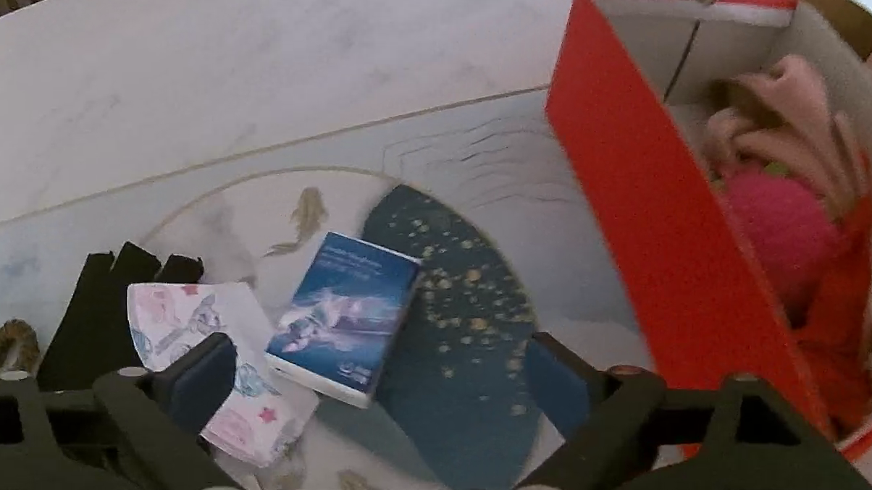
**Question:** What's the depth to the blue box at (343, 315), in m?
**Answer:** 0.247 m.

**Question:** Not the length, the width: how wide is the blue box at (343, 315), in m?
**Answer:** 0.052 m.

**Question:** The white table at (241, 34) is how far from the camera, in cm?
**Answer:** 41.6 cm.

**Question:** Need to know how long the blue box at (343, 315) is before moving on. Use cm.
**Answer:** 7.7 cm.

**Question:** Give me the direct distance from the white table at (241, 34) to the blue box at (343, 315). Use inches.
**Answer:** 10.8 in.

